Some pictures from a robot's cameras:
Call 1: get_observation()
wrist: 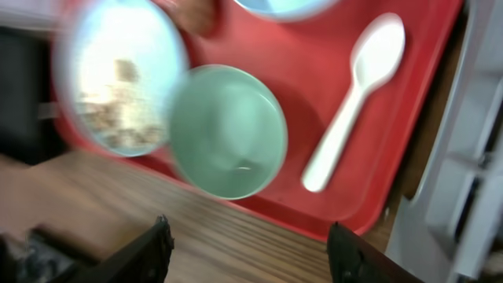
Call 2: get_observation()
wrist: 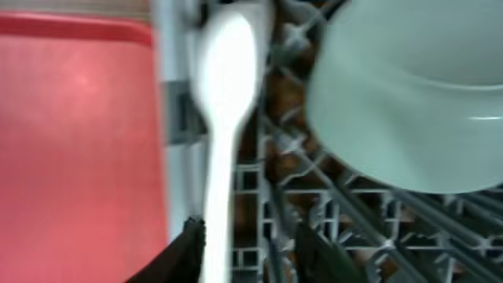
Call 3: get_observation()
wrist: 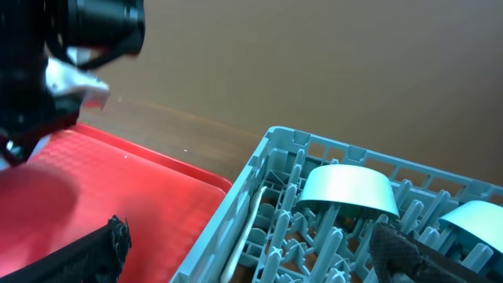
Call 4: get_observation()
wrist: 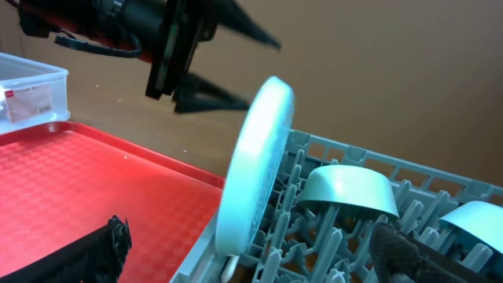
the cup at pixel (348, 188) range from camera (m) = 0.28
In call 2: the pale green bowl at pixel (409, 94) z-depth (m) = 0.11
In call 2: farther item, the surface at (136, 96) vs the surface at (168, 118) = surface at (136, 96)
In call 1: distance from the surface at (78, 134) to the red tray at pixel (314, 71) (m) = 0.32
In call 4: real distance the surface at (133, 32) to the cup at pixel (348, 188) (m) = 0.25
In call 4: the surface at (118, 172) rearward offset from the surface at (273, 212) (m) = 0.06
